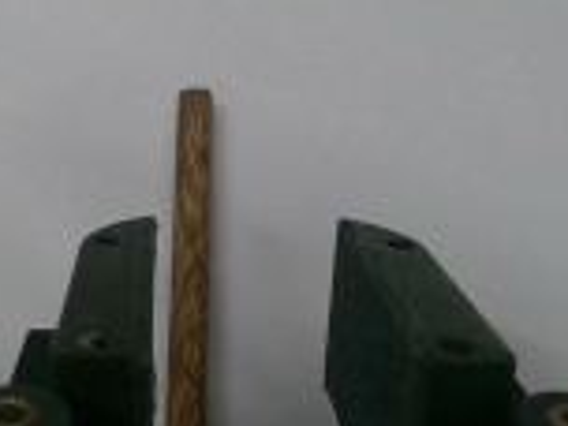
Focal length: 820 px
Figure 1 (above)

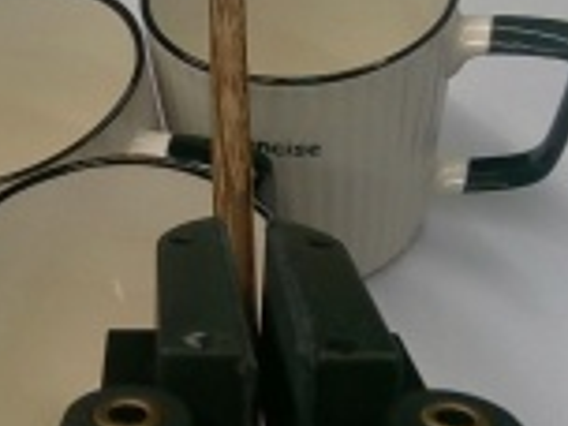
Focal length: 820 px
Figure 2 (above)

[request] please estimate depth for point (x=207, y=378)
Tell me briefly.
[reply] Roughly 7 centimeters from the viewpoint.
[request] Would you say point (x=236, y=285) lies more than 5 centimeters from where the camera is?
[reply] Yes
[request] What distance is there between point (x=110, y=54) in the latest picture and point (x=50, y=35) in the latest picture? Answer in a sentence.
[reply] I get 2 centimeters.
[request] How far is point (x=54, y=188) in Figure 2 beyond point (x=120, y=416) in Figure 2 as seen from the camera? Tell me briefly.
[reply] 11 centimeters more distance.
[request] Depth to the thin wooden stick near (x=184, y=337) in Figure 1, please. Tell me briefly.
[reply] Roughly 13 centimeters.
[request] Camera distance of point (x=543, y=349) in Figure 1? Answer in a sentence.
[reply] Point (x=543, y=349) in Figure 1 sits about 14 centimeters away.
